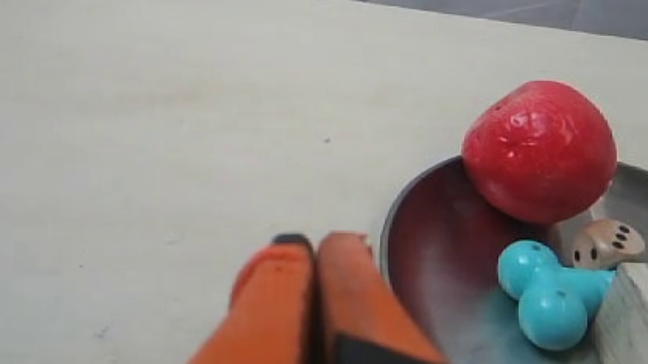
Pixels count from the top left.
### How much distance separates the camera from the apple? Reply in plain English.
The apple lies at roughly 0.412 m from the camera.

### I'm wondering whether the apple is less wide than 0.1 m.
Yep.

